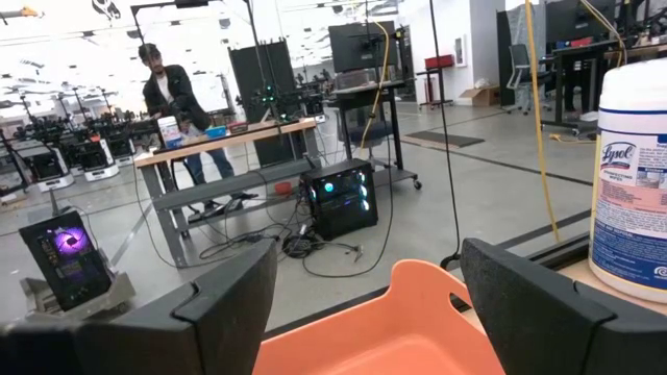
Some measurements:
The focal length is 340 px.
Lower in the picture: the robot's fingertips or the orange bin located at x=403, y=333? The orange bin located at x=403, y=333
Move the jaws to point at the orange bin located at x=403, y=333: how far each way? Right: 2.1 inches and down: 7.2 inches
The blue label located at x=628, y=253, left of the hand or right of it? Right
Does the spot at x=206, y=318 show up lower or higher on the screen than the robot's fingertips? Lower
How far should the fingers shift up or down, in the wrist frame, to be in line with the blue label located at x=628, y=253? Down: 3.4 inches
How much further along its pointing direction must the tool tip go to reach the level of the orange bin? 6.3 inches
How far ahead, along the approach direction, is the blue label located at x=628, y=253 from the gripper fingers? 5.6 inches
